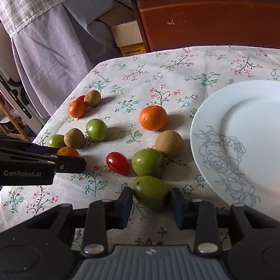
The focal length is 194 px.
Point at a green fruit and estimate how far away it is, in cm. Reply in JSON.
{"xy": [150, 191], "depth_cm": 13.7}
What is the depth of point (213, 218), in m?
0.077
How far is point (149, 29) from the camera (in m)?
0.347
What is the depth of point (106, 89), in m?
0.340
